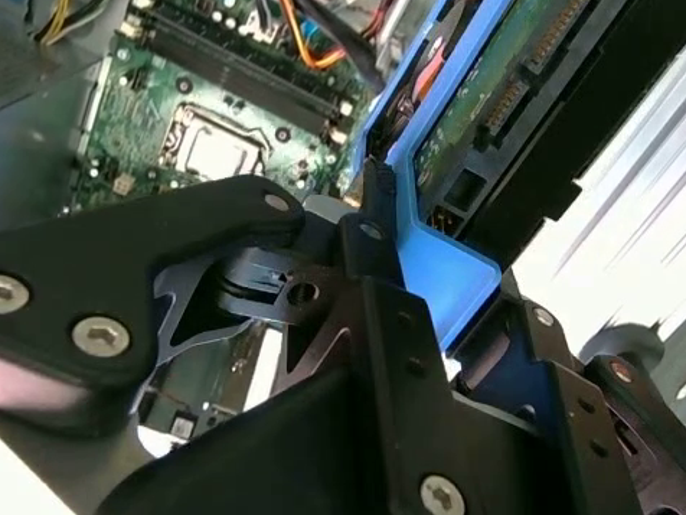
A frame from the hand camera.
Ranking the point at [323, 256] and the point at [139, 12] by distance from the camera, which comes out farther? point at [139, 12]
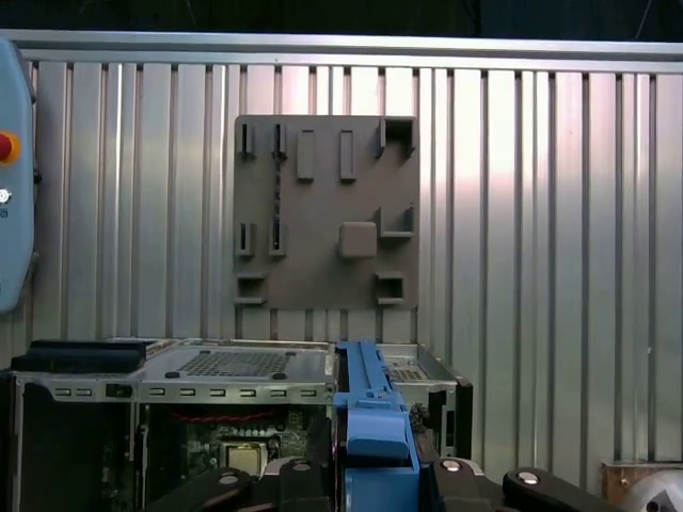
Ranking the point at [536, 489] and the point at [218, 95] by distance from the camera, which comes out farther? point at [218, 95]
